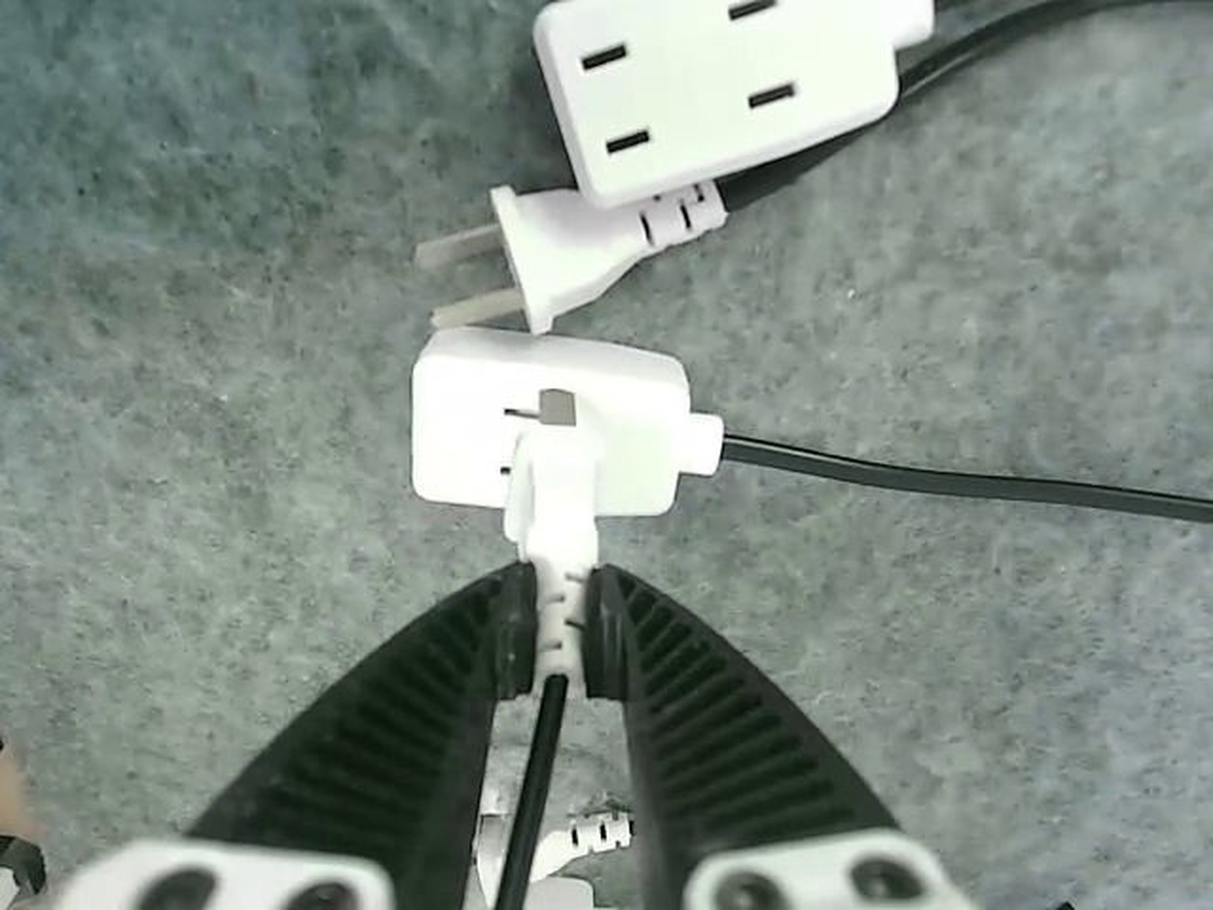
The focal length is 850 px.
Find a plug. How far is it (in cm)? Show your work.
Location: (571, 247)
Edges: (569, 191), (571, 310)
Size in the image = sqrt((571 - 569)^2 + (310 - 191)^2) = 119 px
Real size ≈ 2.0 cm
Distance = focal length * real size / size in the image = 850 * 2.0 / 119 = 14.3 cm
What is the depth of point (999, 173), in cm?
14.6
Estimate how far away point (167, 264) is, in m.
0.161
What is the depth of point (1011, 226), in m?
0.150
